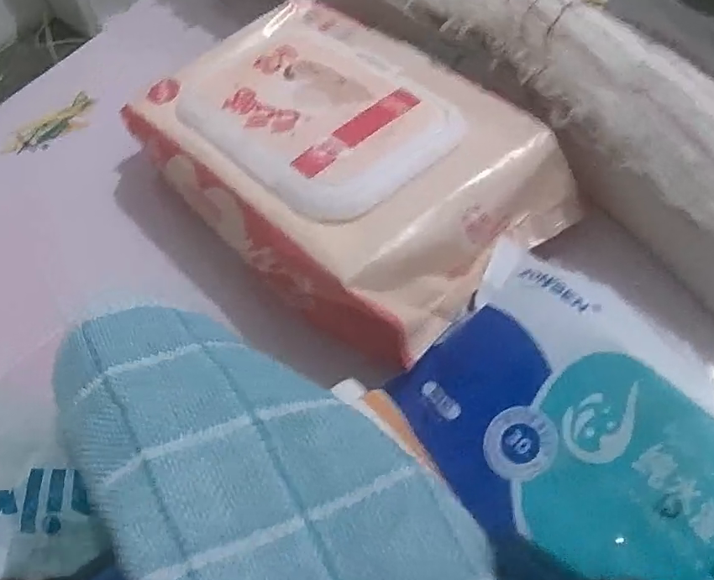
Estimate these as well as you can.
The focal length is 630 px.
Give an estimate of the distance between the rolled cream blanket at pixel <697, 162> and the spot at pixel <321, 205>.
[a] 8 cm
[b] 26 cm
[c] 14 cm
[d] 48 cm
c

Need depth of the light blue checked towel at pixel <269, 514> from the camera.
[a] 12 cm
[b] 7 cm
a

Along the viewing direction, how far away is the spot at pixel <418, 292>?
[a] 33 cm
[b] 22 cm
b

